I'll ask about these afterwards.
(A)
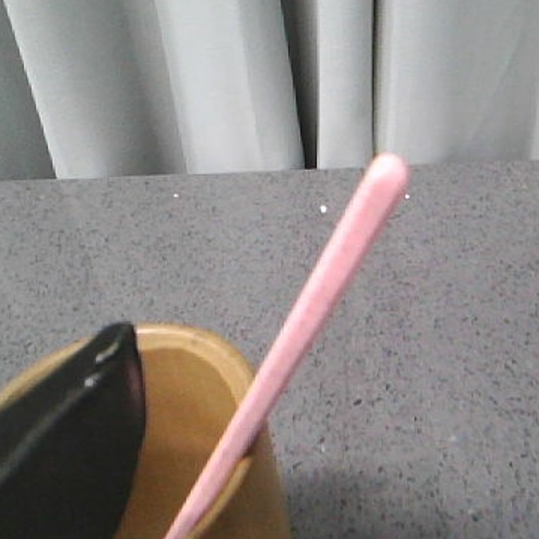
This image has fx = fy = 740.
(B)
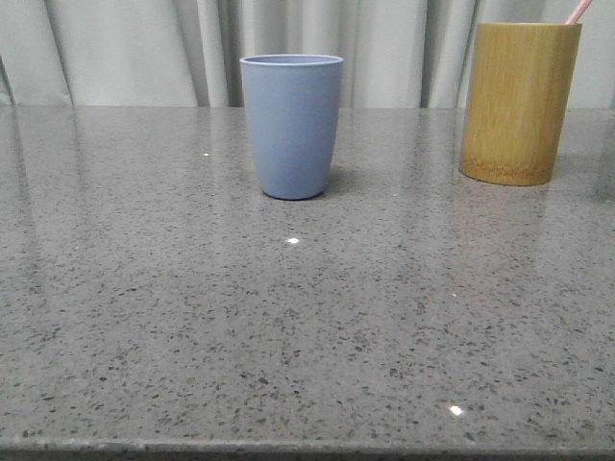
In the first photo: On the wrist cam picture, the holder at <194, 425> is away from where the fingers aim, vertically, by 9.0 centimeters down.
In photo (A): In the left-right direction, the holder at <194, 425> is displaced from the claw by 5.2 centimeters left.
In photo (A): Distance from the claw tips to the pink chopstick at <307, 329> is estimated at 4.5 centimeters.
